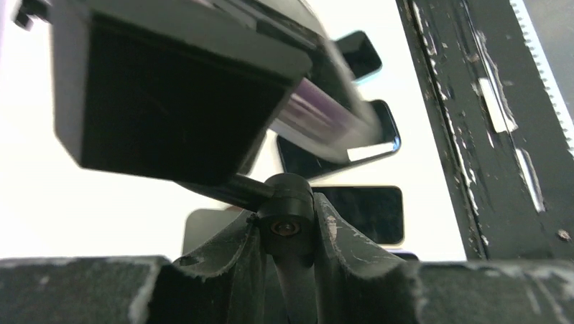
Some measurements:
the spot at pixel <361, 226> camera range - 36 cm
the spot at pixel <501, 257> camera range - 33 cm
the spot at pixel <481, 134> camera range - 36 cm
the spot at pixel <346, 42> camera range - 42 cm
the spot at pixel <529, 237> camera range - 33 cm
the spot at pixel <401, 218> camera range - 35 cm
